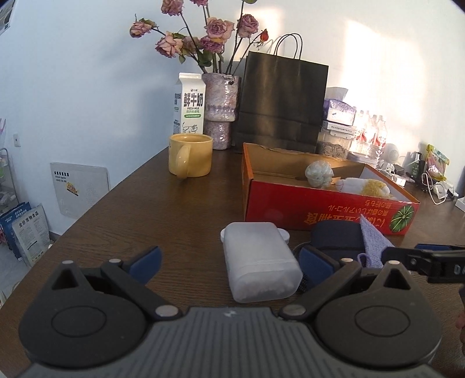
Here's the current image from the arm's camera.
how wide the yellow ceramic mug located at [191, 151] is, in m?
0.091
Determine whether the translucent white plastic container located at [264, 271] is wider than 0.03 m.
yes
How far is it from the translucent white plastic container located at [264, 271] over to the yellow ceramic mug located at [191, 151], in m?
0.305
Ranking the yellow ceramic mug located at [191, 151] and the white milk carton located at [189, 88] by distance from the camera, which comes out farther?
white milk carton
What's the camera depth reading for the translucent white plastic container located at [264, 271], in m?
0.179
